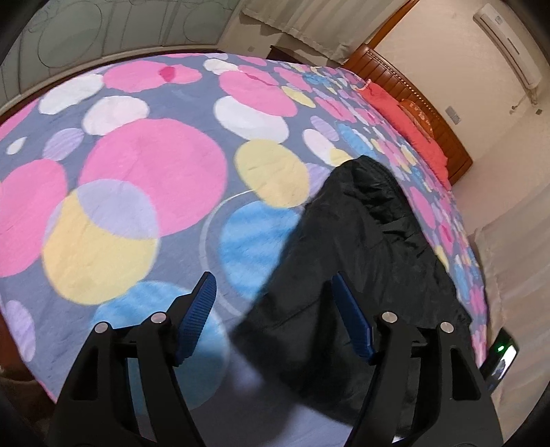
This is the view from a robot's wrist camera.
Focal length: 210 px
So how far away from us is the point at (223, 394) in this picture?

Looks like 10.8 cm.

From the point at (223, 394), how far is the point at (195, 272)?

About 9.5 cm, straight-line.

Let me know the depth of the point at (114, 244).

12.2 cm from the camera.

